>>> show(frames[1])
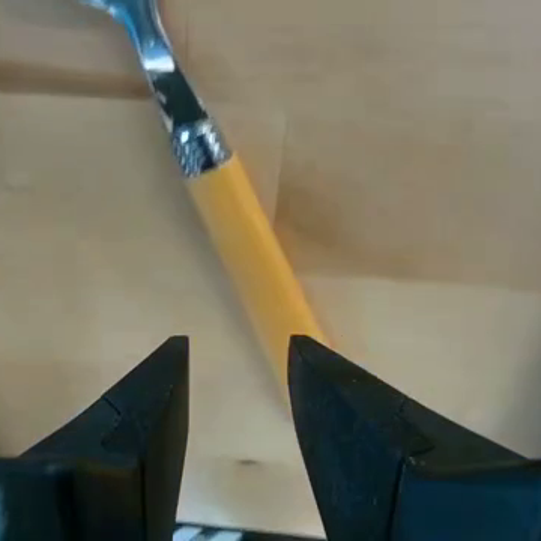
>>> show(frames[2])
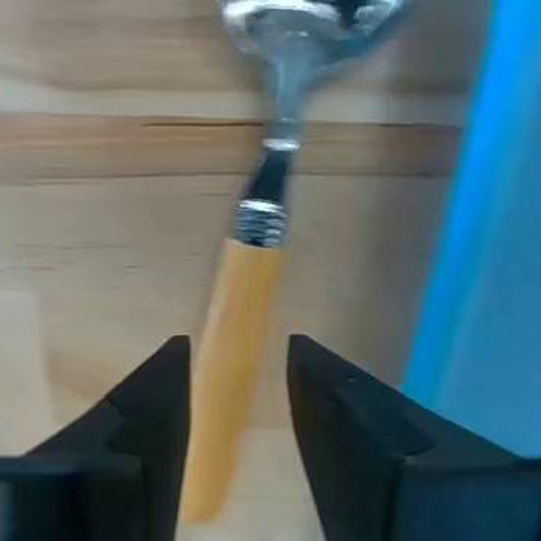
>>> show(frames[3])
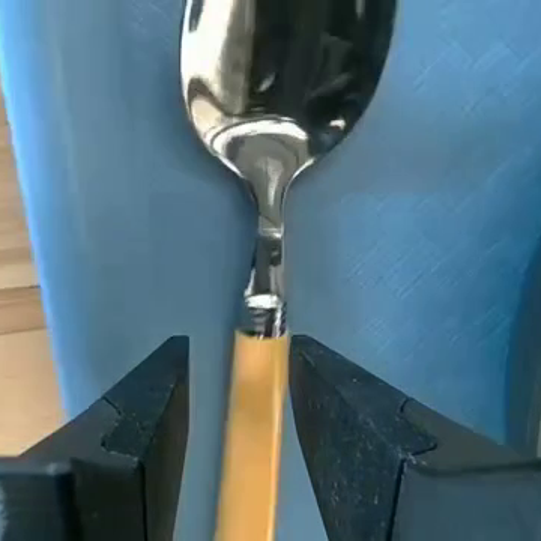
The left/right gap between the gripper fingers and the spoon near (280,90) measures 0.6 cm right.
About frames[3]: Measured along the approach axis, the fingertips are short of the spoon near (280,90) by 1.0 cm.
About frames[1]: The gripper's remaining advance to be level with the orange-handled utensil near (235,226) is 2.0 cm.
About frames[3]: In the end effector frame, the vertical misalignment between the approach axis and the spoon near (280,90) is 5.7 cm up.
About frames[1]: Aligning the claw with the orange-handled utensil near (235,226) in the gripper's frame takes 0.2 cm left and 2.6 cm up.
